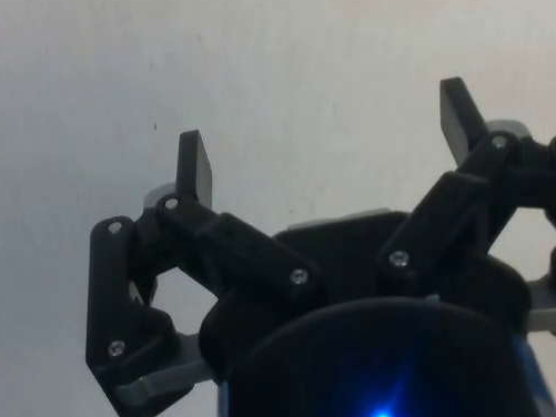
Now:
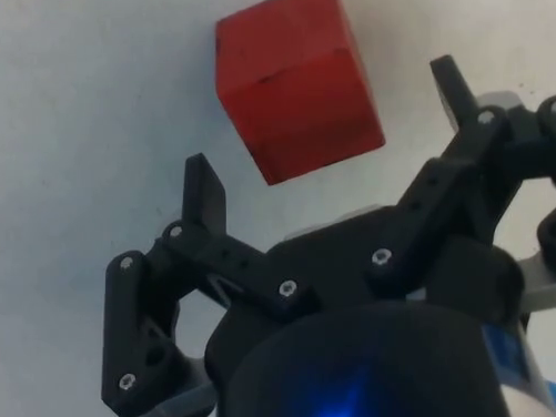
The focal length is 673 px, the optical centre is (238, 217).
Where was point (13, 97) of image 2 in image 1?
out of view
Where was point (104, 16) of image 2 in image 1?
out of view
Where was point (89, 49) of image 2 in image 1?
out of view
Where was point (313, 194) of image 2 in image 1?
[317, 46]
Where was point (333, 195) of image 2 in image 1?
[331, 50]
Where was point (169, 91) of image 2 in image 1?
out of view
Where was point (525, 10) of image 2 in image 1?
out of view
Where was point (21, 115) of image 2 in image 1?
out of view
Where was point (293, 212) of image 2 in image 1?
[299, 61]
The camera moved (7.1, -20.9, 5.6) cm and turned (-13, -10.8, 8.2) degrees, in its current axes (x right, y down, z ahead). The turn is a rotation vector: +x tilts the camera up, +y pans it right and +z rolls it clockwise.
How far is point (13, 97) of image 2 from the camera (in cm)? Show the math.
Same point in image 1: out of view, so can't triangulate
Estimated depth ≈ 29.2 cm
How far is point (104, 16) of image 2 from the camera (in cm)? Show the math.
Same point in image 1: out of view, so can't triangulate
Estimated depth ≈ 26.6 cm
